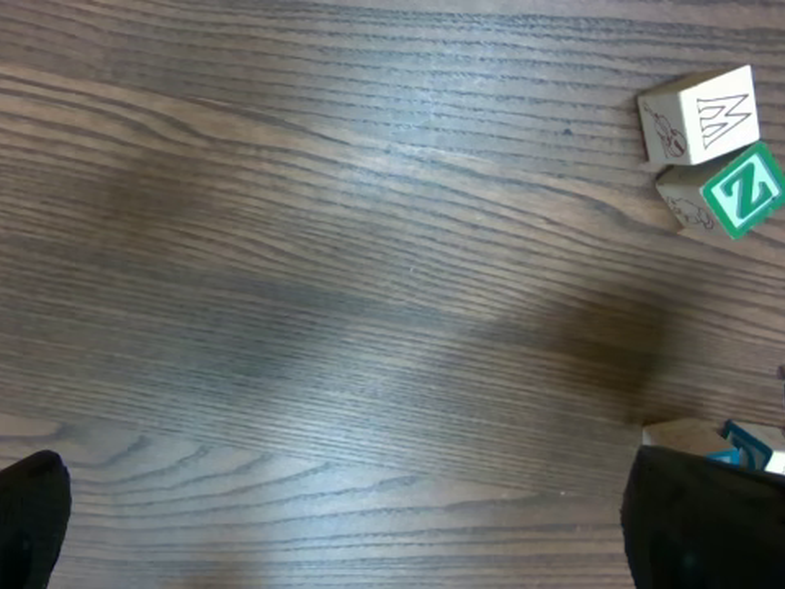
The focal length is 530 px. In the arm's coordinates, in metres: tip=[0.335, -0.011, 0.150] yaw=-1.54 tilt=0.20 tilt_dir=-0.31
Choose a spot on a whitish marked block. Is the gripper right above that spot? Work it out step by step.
Whitish marked block: pixel (699, 113)
Going straight down, the gripper lands at: (313, 278)
Gap right in the picture ≈ 0.150 m
Gap up in the picture ≈ 0.073 m
Picture right, in the arm's axes = (cos(yaw), sin(yaw)) = (cos(-1.54), sin(-1.54)) = (0.031, -1.000)
Picture up, in the arm's axes = (-sin(yaw), cos(yaw)) = (1.000, 0.031)
Move = gap right × picture right + gap up × picture up = 0.150 × (0.031, -1.000) + 0.073 × (1.000, 0.031) = (0.078, -0.148) m
Target = tip + move = (0.335, -0.011) + (0.078, -0.148) = (0.413, -0.159) m
Length of the move = √(0.078² + (-0.148)²) = 0.167 m
Lined up (within 0.02 m)? 0.167 ≥ 0.02, so no
